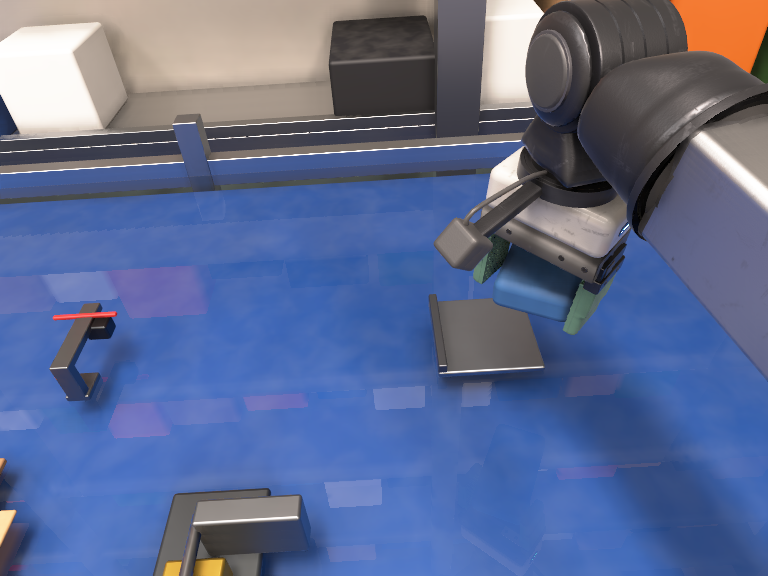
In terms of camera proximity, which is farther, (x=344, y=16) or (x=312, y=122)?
(x=344, y=16)

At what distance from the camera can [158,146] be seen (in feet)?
4.500

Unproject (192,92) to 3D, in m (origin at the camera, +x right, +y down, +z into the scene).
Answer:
(-0.535, -0.547, 1.589)

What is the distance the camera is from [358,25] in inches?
57.30

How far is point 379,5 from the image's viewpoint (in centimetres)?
147.8

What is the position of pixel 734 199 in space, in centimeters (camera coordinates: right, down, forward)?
(14.3, -3.6, 23.2)

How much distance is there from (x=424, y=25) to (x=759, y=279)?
53.82 inches

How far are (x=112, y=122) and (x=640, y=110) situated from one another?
1490mm

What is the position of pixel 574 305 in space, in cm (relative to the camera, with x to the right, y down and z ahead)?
(14.2, 1.3, 42.4)

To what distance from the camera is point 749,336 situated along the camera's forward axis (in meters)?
0.242

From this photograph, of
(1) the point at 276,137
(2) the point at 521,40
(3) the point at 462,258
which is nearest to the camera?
(3) the point at 462,258

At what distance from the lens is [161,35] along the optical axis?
1508 millimetres

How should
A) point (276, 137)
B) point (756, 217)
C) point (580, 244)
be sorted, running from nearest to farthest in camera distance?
point (756, 217) → point (580, 244) → point (276, 137)

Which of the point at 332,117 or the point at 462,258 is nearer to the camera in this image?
the point at 462,258

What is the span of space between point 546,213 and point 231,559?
0.374 metres

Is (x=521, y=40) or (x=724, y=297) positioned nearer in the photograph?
(x=724, y=297)

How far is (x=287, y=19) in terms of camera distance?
1493mm

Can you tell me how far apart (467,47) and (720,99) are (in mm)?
1058

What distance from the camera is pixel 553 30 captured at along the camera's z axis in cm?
31.4

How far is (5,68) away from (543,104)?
4.657ft

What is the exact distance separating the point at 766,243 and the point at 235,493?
0.458 meters

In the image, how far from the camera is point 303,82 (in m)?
1.602

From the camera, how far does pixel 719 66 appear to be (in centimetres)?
26.3
